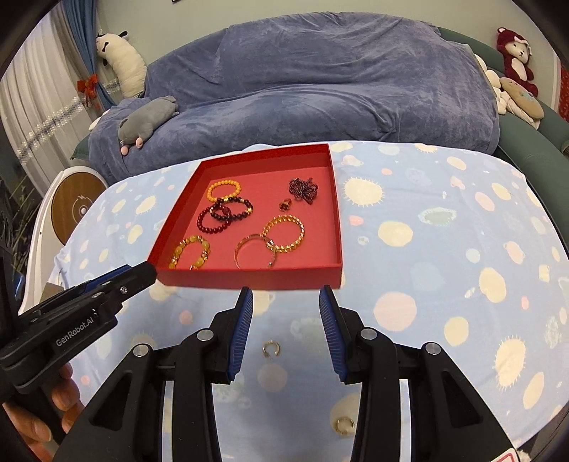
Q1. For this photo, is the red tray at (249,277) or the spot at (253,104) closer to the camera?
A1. That's the red tray at (249,277).

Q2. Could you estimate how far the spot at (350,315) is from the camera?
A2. 3.7 inches or so.

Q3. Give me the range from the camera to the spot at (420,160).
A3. I'd estimate 14.0 inches.

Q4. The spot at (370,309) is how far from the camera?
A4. Approximately 8.3 inches.

